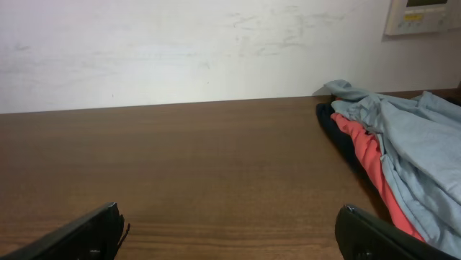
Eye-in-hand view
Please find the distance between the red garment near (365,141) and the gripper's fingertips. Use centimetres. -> 33.4
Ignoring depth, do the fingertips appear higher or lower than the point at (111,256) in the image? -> higher
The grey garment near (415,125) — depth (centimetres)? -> 34.2
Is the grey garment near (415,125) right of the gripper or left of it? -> right
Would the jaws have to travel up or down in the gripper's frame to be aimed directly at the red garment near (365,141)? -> down
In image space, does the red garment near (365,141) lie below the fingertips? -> no
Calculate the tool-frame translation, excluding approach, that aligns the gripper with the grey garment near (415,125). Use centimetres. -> 27.5 right, 6.6 down
